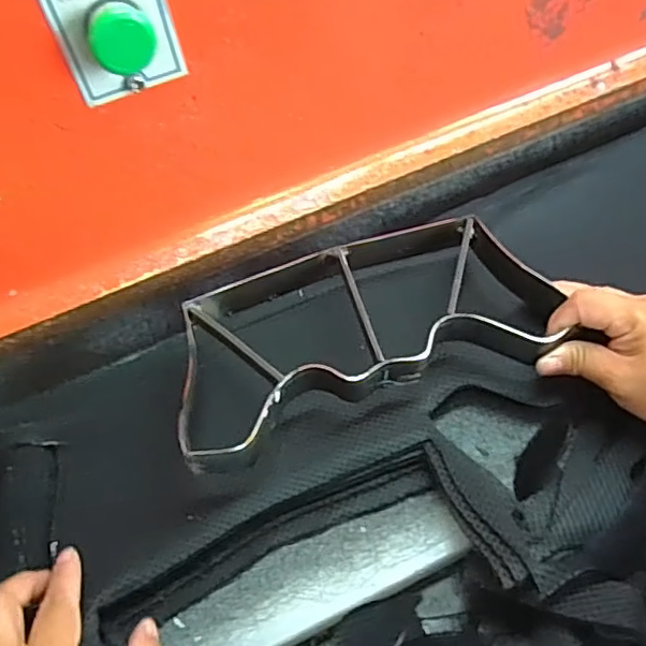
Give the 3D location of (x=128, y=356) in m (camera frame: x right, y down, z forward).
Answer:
(-0.158, 0.027, 0.512)

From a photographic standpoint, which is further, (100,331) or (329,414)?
(100,331)

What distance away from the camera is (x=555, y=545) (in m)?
0.371

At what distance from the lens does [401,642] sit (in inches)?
16.37

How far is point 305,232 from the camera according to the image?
0.482 metres

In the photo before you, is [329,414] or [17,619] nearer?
[17,619]

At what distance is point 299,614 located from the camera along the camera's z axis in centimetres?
40.3

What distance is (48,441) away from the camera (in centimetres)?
44.8

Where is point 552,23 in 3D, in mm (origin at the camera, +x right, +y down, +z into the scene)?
(169, -221, 465)

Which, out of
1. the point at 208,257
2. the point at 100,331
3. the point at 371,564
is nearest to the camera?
the point at 371,564

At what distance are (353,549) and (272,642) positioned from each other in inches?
2.99

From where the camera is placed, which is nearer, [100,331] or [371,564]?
[371,564]

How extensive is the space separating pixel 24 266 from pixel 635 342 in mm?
400

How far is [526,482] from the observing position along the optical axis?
0.436 metres

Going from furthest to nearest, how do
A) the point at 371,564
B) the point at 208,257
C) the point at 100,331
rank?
the point at 100,331 > the point at 208,257 > the point at 371,564

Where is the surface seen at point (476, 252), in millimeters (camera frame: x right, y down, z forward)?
(121, -55, 493)

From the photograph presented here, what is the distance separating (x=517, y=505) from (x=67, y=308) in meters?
0.335

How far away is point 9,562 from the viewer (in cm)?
39.4

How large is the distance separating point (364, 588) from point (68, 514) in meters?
0.203

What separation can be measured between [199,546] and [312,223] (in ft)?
0.799

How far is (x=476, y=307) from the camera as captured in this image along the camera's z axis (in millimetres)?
492

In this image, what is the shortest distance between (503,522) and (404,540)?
0.232ft

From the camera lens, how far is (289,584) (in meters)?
0.412
